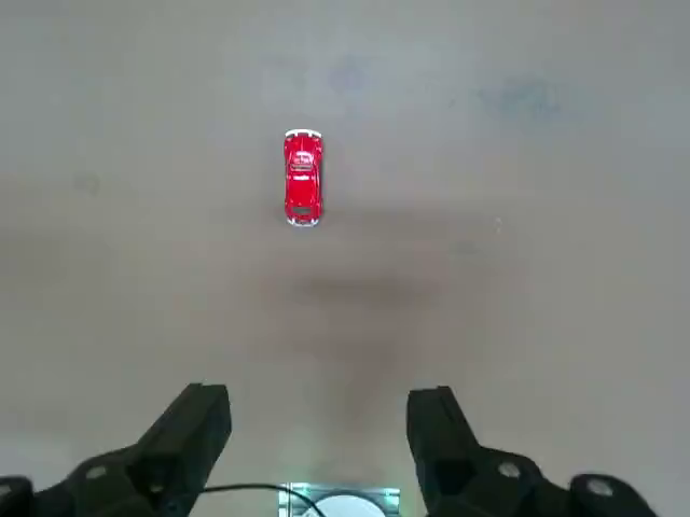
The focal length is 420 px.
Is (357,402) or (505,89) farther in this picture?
(357,402)

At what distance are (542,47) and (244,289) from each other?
470mm

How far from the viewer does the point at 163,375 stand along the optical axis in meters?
0.615

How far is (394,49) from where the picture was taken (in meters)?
0.475

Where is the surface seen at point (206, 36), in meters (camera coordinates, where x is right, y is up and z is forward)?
(-0.163, 0.261, 0.475)

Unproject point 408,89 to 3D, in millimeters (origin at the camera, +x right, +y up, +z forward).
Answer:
(70, 204, 488)

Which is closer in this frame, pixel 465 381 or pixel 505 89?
pixel 505 89

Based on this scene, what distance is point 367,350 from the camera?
59.5cm

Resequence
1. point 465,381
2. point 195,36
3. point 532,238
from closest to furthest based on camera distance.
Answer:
point 195,36
point 532,238
point 465,381

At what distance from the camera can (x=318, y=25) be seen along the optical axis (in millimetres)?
469

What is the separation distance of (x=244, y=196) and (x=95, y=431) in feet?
1.494

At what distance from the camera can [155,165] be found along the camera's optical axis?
20.48 inches

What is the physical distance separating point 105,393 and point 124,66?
0.465 metres

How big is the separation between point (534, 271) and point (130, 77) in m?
0.560

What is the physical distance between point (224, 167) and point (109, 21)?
20.3 centimetres

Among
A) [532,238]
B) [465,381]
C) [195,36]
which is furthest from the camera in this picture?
[465,381]

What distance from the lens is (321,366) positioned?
1.983 ft

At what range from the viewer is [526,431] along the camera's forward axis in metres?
0.634

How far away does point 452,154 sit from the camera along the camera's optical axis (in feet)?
1.672

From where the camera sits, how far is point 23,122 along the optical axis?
507 mm

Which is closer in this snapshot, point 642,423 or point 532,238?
point 532,238

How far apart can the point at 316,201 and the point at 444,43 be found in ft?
0.764

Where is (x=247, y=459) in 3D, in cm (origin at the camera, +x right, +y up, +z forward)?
(-16.1, -31.4, 66.1)
